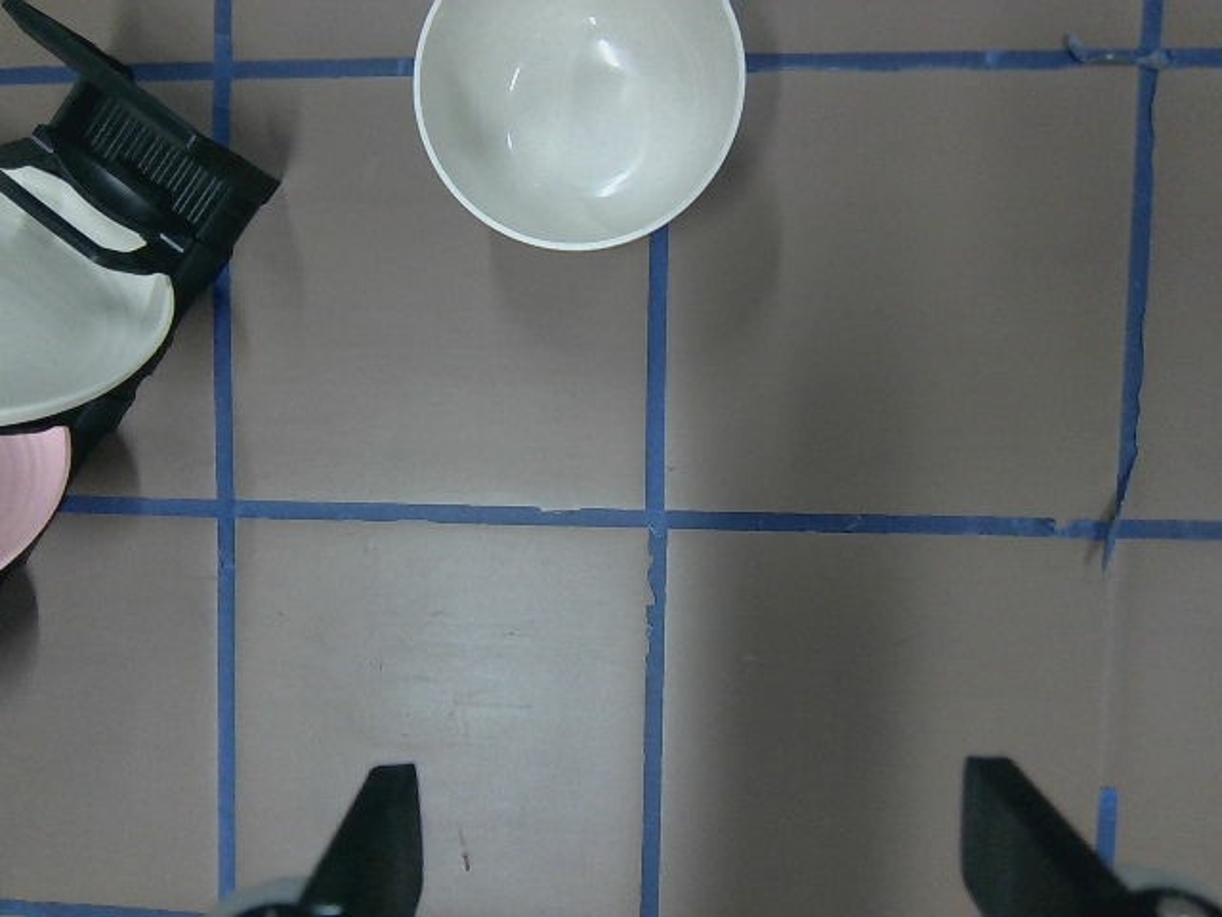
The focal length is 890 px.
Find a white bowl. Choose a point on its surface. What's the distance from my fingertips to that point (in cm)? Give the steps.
Where the fingertips would meet: at (684, 779), depth ≈ 16.0 cm
White bowl: at (579, 119), depth ≈ 45.5 cm
Forward = object depth − fingertip depth = 45.5 − 16.0 = 29.5 cm
Right of the fingertips ≈ -3.1 cm
Down from the fingertips ≈ -23.3 cm
Straight-line distance = √(forward² + right² + down²) = √(29.5² + (-3.1)² + (-23.3)²) = 37.7 cm
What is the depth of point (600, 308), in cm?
46.9
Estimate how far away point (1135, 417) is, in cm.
45.1
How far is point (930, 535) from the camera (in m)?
0.462
